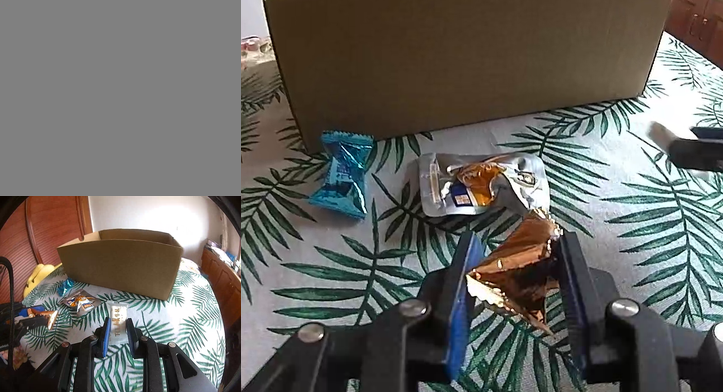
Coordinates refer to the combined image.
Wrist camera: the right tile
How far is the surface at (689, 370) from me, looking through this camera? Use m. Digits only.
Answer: 0.063
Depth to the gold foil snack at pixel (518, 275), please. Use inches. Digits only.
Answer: 4.3
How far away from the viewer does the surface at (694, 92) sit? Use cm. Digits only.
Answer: 31.1
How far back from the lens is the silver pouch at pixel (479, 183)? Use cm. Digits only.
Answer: 20.0
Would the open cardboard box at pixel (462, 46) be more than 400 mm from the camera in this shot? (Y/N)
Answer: N
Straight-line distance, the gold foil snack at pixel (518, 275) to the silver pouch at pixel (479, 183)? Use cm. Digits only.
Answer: 9.8
